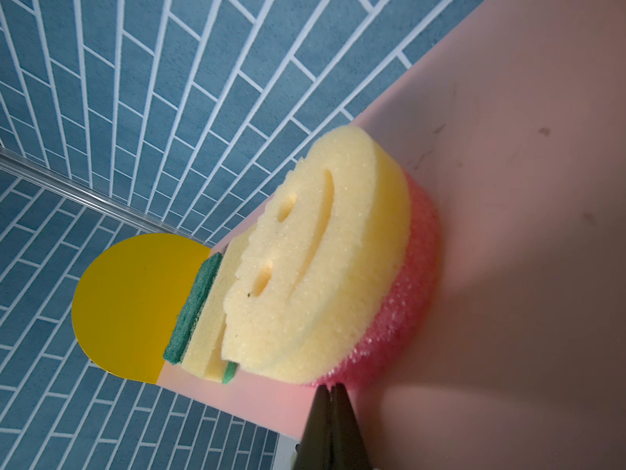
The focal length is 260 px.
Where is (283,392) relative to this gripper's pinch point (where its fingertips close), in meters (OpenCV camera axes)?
(-0.019, 0.020, 0.040)

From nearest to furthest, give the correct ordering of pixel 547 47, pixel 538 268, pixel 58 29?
pixel 538 268
pixel 547 47
pixel 58 29

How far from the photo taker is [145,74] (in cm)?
38.3

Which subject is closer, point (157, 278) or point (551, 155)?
point (551, 155)

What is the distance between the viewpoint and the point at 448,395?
7.1 centimetres

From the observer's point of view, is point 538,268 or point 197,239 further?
point 197,239

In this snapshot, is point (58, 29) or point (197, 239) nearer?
point (58, 29)

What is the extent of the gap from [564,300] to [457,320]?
1.05 inches

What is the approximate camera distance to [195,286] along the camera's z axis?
332mm

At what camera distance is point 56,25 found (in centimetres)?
35.6

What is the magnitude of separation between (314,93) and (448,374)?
1.140 feet

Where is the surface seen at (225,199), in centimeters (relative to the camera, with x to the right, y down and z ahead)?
(-19.2, -7.2, 60.3)

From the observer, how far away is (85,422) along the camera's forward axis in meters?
0.586

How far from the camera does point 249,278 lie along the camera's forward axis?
119 mm

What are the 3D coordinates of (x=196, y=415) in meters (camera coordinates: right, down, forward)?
(-0.308, 0.450, 0.704)

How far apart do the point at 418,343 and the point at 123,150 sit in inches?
24.91

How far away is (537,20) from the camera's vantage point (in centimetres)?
10.4

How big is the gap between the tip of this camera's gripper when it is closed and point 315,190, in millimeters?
71

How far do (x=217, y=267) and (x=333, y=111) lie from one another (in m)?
0.242

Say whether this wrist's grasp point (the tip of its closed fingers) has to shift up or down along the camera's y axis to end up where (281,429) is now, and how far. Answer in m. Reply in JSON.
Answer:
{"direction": "down", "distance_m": 0.031}

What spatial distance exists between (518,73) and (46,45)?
0.546 meters

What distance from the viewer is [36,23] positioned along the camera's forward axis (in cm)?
36.1

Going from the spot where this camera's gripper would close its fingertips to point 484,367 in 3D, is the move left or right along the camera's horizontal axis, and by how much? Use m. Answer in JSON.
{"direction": "right", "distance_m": 0.042}

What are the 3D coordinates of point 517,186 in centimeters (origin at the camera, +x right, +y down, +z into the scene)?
(6.7, -1.5, 8.3)

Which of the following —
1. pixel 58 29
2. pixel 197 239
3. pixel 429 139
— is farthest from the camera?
pixel 197 239

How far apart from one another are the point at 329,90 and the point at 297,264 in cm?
31.0

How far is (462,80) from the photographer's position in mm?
126
